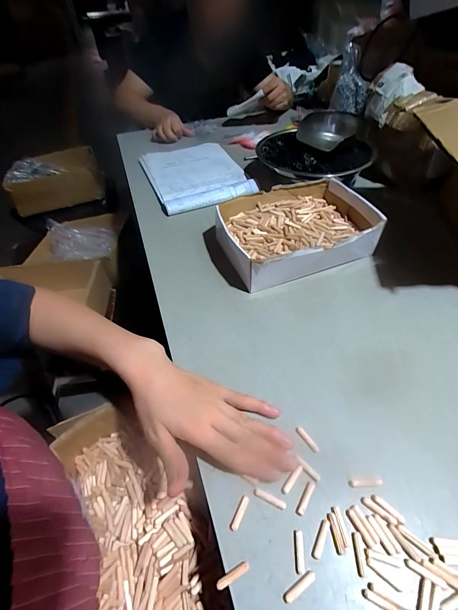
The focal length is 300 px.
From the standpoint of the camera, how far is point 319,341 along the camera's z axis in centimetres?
40.5

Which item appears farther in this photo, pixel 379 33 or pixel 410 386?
pixel 379 33

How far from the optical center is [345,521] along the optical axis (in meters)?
0.270

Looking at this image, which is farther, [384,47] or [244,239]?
[384,47]

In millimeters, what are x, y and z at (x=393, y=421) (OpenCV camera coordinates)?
(183, 130, 333)

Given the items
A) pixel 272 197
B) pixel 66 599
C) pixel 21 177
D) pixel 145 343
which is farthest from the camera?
pixel 21 177

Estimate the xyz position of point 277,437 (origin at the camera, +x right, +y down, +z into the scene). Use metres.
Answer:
(0.049, 0.135, 0.306)

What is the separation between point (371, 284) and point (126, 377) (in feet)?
1.223

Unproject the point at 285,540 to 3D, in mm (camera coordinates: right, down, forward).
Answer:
(49, 206, 262)

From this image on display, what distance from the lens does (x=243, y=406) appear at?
0.334 meters

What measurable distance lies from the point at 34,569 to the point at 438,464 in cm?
35.2

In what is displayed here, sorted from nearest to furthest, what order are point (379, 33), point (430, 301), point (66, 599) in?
point (66, 599)
point (430, 301)
point (379, 33)

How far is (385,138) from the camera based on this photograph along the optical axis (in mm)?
620

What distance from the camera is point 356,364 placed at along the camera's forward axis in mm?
379

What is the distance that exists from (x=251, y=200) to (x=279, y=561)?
496 mm

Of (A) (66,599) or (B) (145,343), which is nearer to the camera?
(A) (66,599)

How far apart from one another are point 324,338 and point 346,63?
29.89 inches

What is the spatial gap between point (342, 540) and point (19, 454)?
0.278 m

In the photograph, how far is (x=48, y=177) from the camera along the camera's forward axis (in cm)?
104.3

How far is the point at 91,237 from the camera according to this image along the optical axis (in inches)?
38.73

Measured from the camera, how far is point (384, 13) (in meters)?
0.708

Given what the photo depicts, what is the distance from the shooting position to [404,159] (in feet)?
2.011
